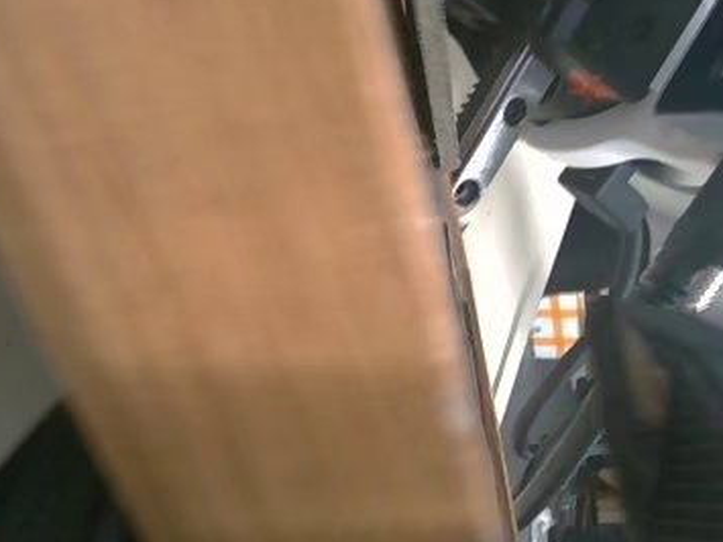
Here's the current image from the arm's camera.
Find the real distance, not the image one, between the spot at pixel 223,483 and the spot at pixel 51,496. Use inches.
0.6
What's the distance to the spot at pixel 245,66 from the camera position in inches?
2.0
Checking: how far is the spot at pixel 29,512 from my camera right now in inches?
2.5
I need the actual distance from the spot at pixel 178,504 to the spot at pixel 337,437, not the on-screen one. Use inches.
0.5
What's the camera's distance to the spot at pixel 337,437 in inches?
2.3
